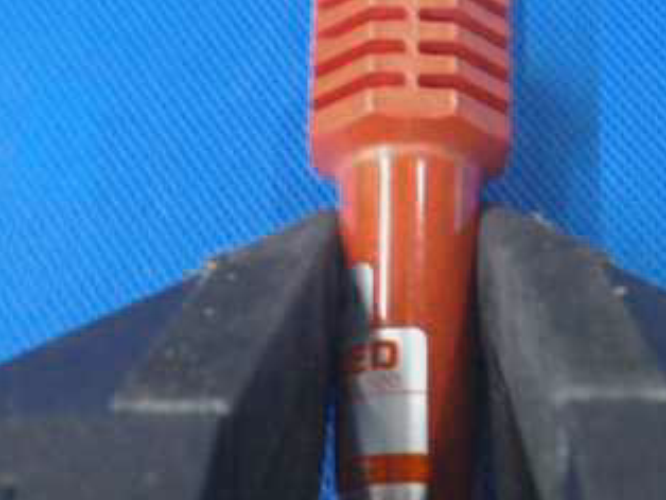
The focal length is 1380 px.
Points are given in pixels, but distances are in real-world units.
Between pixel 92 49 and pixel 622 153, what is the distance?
0.217 ft

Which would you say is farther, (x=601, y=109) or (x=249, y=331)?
(x=601, y=109)

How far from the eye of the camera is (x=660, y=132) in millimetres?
157

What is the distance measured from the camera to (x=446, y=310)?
0.483ft

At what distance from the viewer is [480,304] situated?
14.9cm

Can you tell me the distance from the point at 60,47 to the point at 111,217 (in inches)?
0.97

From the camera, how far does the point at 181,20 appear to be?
0.561ft

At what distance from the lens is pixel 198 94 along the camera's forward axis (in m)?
0.167

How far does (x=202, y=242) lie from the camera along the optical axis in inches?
6.43

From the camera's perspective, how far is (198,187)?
16.2 cm

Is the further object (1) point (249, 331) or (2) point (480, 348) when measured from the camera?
(2) point (480, 348)

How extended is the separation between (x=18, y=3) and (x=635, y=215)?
8.2 centimetres

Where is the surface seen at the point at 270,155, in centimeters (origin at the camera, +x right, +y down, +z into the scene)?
(-0.7, -1.1, 16.2)

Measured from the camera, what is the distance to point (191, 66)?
168 millimetres

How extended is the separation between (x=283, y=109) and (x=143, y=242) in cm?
2.3

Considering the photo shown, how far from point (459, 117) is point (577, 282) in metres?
0.039

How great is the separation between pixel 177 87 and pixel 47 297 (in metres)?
0.029

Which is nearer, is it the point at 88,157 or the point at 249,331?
the point at 249,331

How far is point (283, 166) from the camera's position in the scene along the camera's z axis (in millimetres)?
162

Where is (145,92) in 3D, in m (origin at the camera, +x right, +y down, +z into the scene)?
(-0.023, -0.019, 0.168)

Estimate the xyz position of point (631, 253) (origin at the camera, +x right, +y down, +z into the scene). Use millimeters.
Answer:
(33, 0, 152)
